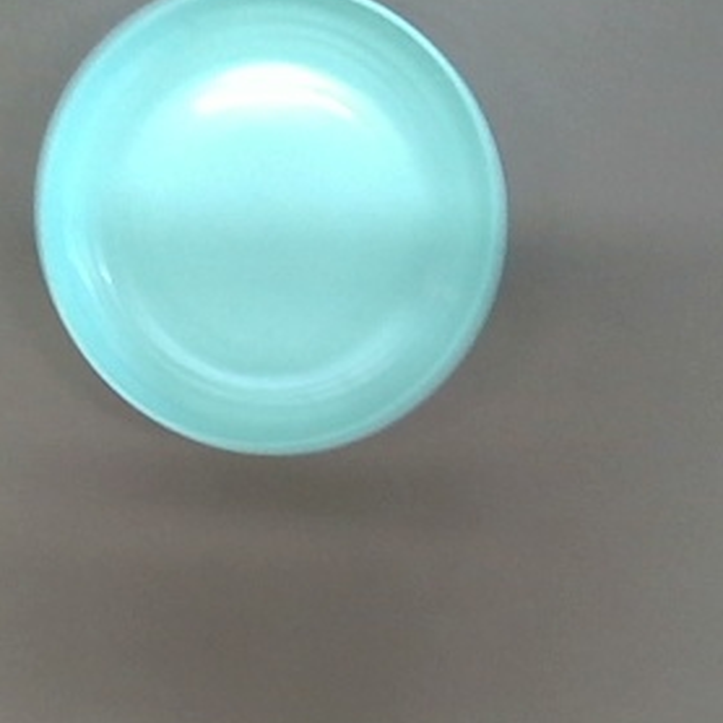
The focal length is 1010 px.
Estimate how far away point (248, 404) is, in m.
0.472
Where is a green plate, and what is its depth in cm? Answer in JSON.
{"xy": [269, 214], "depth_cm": 44.7}
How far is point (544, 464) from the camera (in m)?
0.489
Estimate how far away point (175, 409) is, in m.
0.469
